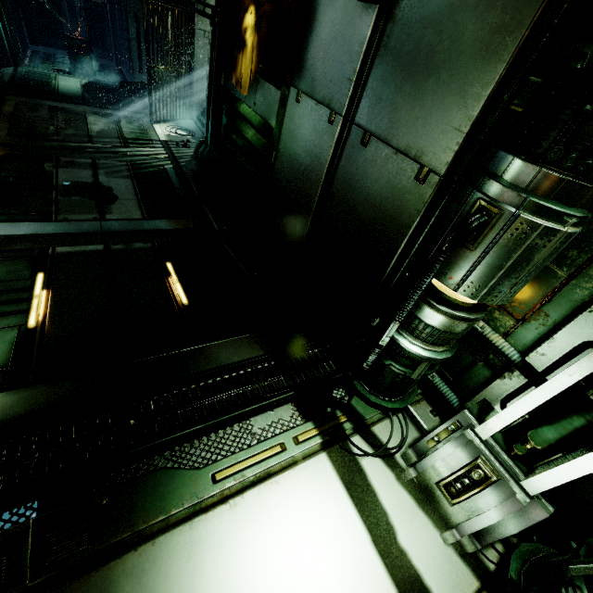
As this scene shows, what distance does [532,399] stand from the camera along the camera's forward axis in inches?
82.7

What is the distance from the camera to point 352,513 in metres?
2.43

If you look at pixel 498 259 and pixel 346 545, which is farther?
pixel 346 545

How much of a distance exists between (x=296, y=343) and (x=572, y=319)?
2.58 meters

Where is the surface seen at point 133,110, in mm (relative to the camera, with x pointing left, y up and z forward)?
(5514, 6300, 10055)

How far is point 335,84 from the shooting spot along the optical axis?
13.1 ft

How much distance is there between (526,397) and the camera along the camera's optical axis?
213cm

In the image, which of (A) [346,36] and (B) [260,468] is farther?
(A) [346,36]

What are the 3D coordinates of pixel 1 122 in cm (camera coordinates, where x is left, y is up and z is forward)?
(704, 415, 707)

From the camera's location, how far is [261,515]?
226cm

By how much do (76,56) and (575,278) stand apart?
1681cm

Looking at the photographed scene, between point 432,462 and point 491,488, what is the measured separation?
43cm

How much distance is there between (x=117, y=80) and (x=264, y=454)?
1628 centimetres

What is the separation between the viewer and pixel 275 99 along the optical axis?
5.32 m

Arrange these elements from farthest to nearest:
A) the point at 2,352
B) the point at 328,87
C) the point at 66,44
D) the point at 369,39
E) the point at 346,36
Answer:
the point at 66,44 → the point at 328,87 → the point at 346,36 → the point at 369,39 → the point at 2,352

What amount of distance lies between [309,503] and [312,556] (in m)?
0.32

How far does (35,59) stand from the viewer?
12.0 m

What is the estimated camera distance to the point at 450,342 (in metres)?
2.60

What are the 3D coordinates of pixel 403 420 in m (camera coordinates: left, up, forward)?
(-1.15, -1.33, 3.19)

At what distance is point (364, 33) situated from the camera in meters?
3.47

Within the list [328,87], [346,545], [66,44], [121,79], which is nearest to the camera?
[346,545]

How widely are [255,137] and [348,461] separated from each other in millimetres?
6367

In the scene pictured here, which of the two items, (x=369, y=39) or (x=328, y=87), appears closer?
(x=369, y=39)
